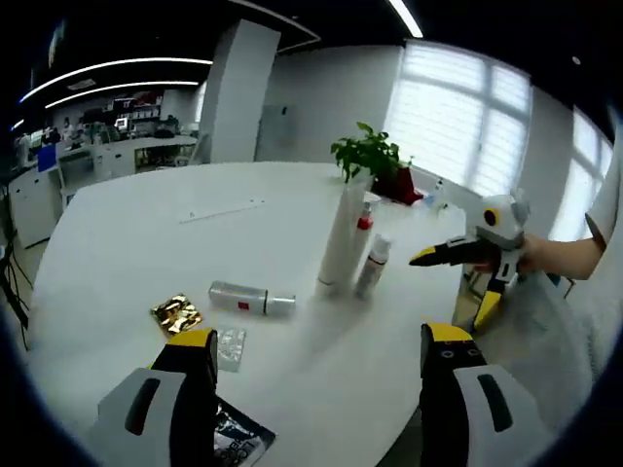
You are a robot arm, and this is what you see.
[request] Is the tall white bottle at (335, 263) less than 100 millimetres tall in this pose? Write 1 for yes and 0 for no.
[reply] 0
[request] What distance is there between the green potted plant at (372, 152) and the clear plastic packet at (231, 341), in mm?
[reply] 960 millimetres
